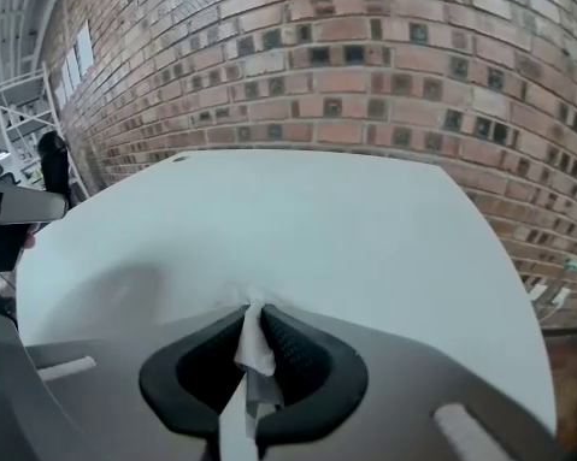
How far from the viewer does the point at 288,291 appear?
14.0 centimetres

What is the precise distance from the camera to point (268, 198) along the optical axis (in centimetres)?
25.8

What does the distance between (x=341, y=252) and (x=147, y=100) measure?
86.0cm

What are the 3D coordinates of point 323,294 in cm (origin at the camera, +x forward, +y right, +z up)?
(13.9, 2.8, -4.9)

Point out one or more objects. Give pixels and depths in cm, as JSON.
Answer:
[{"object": "white tissue", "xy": [255, 349], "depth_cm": 9.6}]

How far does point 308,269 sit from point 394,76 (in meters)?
0.440

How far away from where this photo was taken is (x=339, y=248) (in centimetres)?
17.7

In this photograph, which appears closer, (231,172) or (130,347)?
(130,347)

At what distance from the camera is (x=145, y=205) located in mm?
255

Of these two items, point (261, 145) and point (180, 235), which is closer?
point (180, 235)

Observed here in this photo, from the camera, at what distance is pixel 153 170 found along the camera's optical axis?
0.419 metres

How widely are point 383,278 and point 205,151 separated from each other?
61.2 centimetres

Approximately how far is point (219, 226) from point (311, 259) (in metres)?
0.114

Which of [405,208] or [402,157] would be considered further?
[402,157]

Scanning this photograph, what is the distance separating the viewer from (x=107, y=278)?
5.27 inches

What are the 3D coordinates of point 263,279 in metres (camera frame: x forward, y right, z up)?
(0.149, -0.020, -0.042)

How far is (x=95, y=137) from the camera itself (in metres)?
0.728

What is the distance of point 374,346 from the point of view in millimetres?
123
